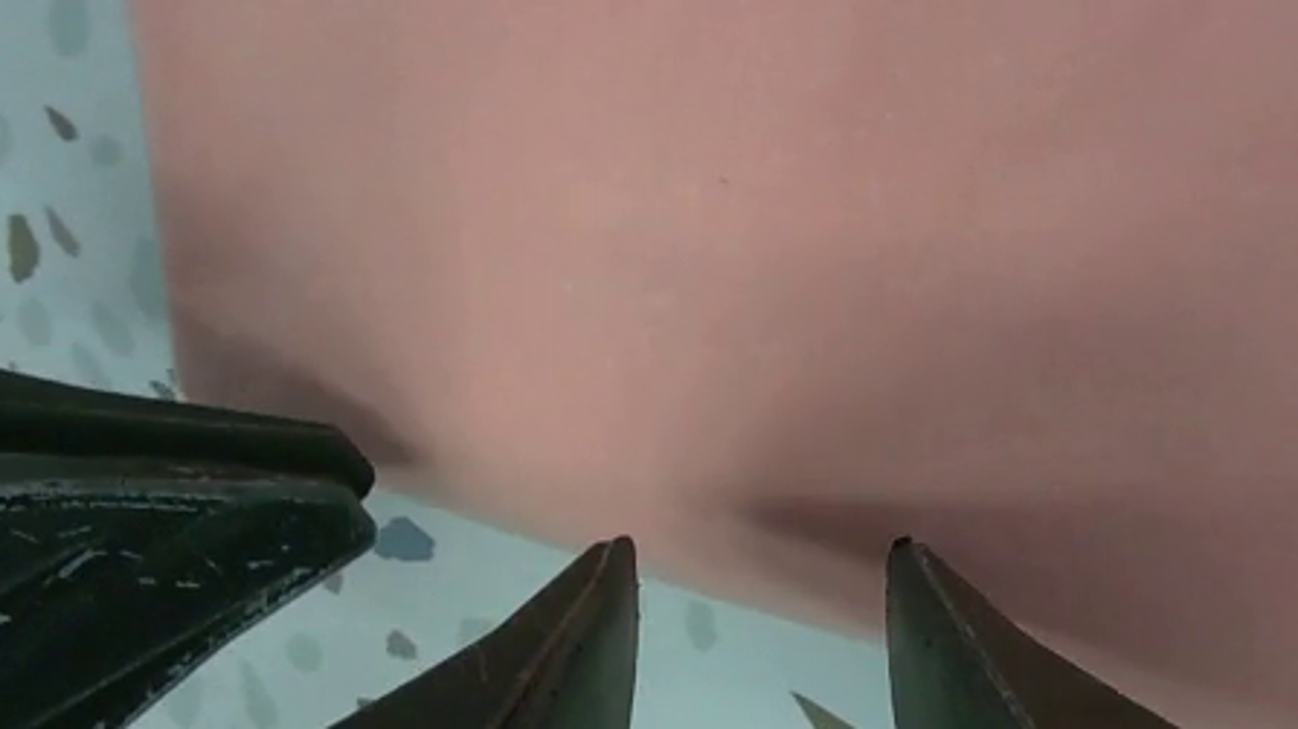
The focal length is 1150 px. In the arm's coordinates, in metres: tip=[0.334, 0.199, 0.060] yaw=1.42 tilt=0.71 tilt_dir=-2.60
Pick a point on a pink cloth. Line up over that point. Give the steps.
Pink cloth: pixel (1072, 152)
Going straight down, the gripper lands at: (864, 484)
Error right in the image ~ 0.029 m
Error up in the image ~ 0.052 m
Image right, in the arm's axes = (cos(yaw), sin(yaw)) = (cos(1.42), sin(1.42)) = (0.150, 0.989)
Image up, in the arm's axes = (-sin(yaw), cos(yaw)) = (-0.989, 0.150)
Move = error right * image right + error up * image up = 0.029 * (0.150, 0.989) + 0.052 * (-0.989, 0.150) = (-0.047, 0.036) m
Goal = tip + move = (0.334, 0.199) + (-0.047, 0.036) = (0.287, 0.235) m
Length of the move = sqrt((-0.047)**2 + 0.036**2) = 0.059 m
Lined up before moving (within 0.02 m)? 0.059 >= 0.02, so no
